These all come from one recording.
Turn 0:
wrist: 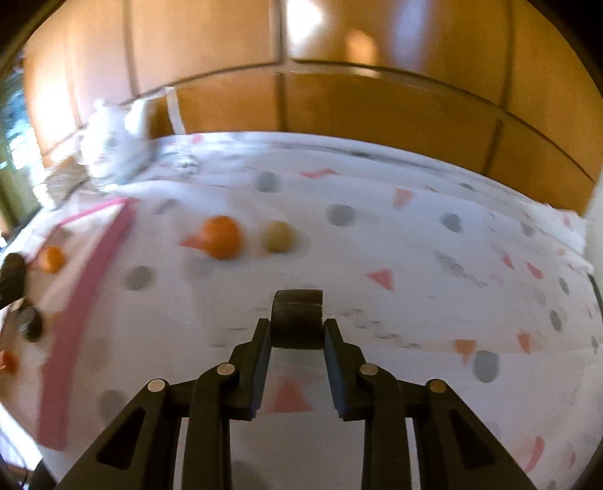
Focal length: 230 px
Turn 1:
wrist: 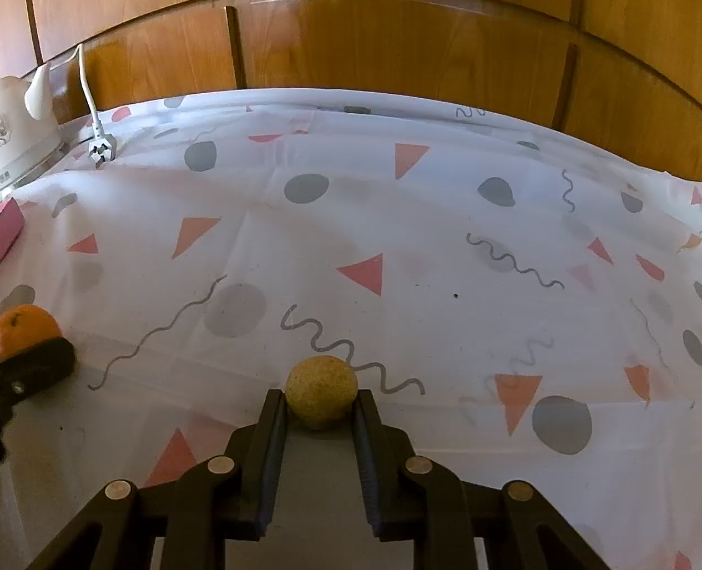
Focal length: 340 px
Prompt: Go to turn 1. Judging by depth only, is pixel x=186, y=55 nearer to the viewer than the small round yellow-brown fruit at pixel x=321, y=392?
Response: No

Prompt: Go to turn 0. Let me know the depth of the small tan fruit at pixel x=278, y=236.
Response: Seen from the camera, the small tan fruit at pixel x=278, y=236 lies at a depth of 200 mm.

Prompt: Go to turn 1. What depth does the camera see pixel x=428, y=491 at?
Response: The distance from the camera to pixel x=428, y=491 is 67 mm.

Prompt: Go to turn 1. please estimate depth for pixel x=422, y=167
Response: Along the camera's viewing axis, pixel x=422, y=167 is 232 mm out.

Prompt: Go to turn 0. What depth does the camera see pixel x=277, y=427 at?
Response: Pixel x=277, y=427 is at a depth of 109 mm.

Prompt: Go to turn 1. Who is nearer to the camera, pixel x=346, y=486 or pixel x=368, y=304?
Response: Of pixel x=346, y=486 and pixel x=368, y=304, the camera is closer to pixel x=346, y=486.

